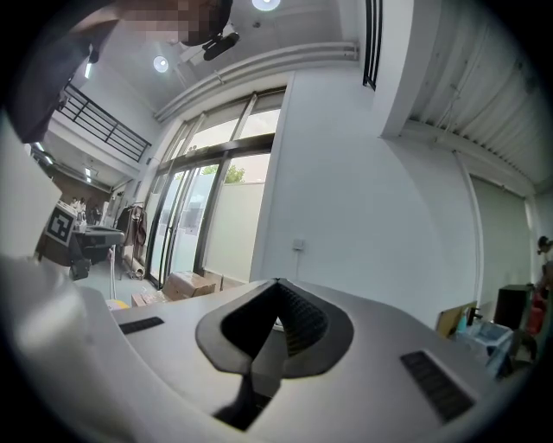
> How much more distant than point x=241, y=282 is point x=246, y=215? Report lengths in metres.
0.22 meters
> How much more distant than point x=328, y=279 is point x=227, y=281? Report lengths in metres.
0.54 meters
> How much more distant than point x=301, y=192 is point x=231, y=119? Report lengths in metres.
1.33 meters
